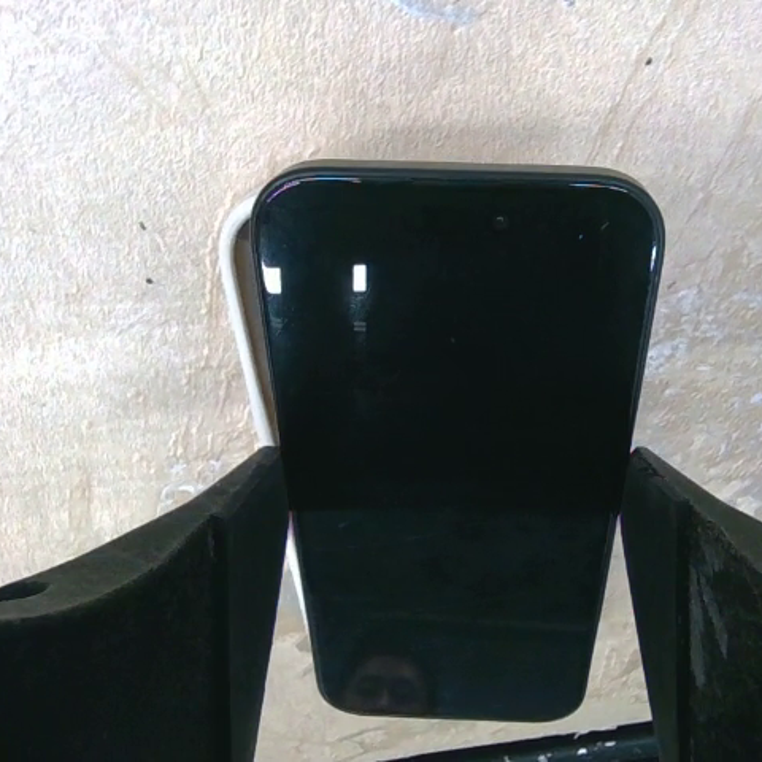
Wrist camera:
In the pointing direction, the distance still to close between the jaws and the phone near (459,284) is 1.0 centimeters.
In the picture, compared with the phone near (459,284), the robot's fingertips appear lower.
